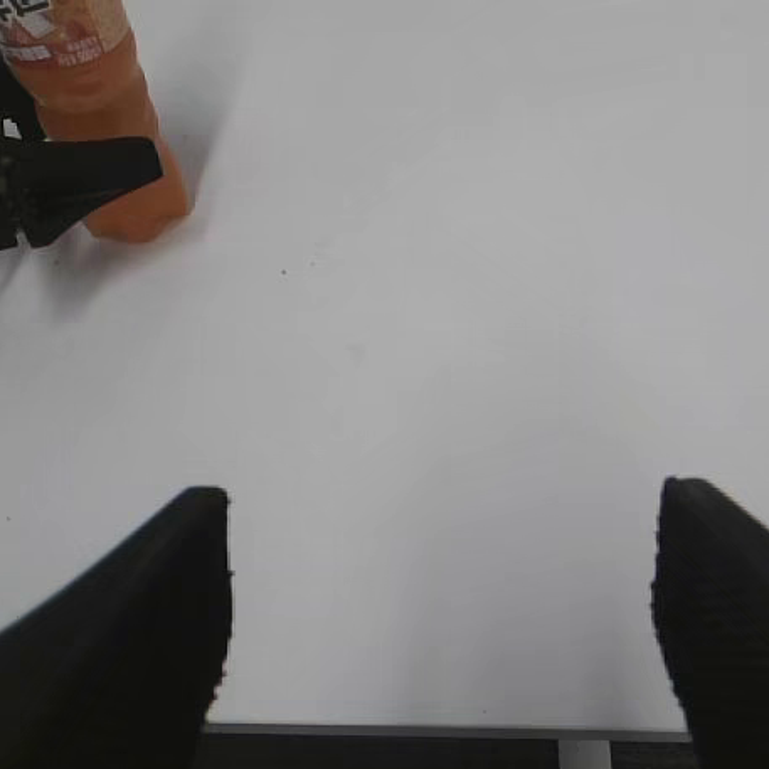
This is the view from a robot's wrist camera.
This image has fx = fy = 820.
| bottle pixel | [90, 127] |
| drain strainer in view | no |
